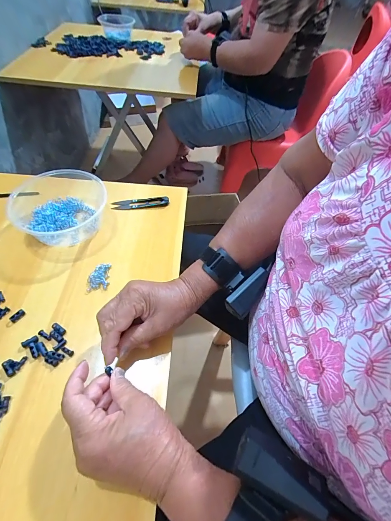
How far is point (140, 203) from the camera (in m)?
0.482
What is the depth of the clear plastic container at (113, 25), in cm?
103.0
